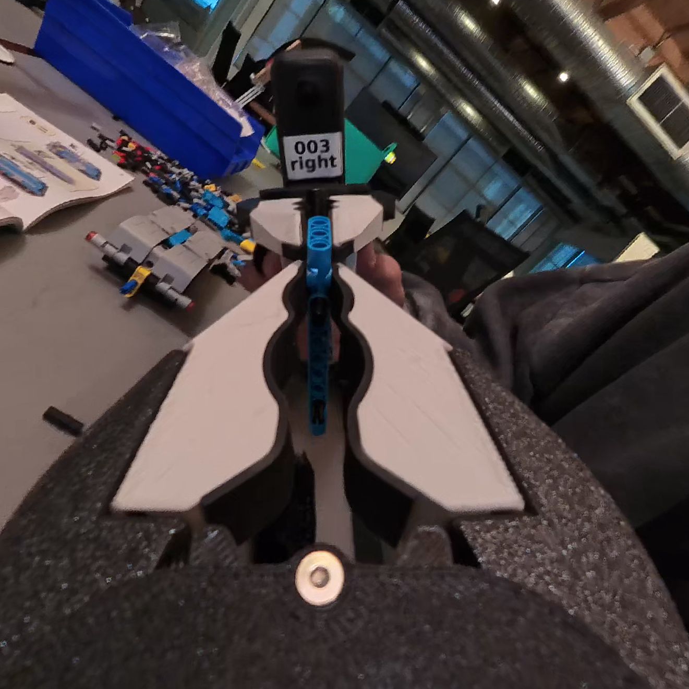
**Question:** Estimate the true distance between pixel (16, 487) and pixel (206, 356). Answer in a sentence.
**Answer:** A string stretched from pixel (16, 487) to pixel (206, 356) would measure 11.6cm.

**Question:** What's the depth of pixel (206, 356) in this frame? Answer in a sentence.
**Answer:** Pixel (206, 356) is at a depth of 9.2cm.

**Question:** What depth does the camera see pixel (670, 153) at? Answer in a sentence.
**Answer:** From the lens, pixel (670, 153) is about 345.1cm away.

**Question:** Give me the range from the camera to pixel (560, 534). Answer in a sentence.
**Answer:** Pixel (560, 534) sits 6.5cm from the camera.

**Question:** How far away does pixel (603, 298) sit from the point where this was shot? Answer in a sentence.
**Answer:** Pixel (603, 298) sits 35.9cm from the camera.

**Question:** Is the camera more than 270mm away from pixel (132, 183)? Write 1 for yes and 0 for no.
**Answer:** 1

